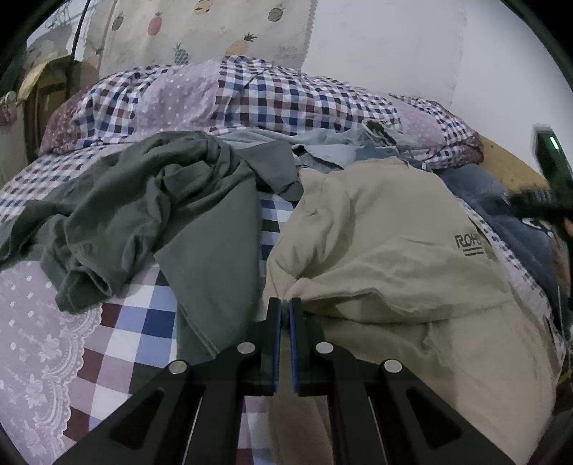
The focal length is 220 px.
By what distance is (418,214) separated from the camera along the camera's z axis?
0.913ft

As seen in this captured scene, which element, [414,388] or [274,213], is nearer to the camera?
[414,388]

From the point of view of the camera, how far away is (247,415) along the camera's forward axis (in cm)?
10.0

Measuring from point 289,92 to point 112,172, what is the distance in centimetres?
53.5

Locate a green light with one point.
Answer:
(554, 142)

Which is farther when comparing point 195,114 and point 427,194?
point 195,114

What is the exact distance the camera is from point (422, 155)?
2.299 feet

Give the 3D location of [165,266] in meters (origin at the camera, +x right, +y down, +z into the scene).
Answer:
(-0.099, 0.016, 0.169)

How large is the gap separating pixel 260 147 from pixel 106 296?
0.31 m

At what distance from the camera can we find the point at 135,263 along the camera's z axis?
0.17 m

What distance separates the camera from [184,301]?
15.1 cm

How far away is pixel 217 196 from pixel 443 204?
35.6cm

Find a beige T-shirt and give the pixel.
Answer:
(394, 250)

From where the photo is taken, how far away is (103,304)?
0.442ft

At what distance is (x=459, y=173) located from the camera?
29.70 inches

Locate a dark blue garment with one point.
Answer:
(477, 186)

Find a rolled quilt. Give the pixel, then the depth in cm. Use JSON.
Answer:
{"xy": [251, 93], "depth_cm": 48.8}

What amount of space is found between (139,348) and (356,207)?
0.932 ft

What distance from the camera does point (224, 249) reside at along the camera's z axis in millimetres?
194

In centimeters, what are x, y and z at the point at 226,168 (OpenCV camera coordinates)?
(-7.2, -10.5, 27.1)

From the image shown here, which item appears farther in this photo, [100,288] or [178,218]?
[178,218]

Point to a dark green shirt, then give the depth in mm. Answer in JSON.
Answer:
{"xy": [143, 215], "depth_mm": 190}
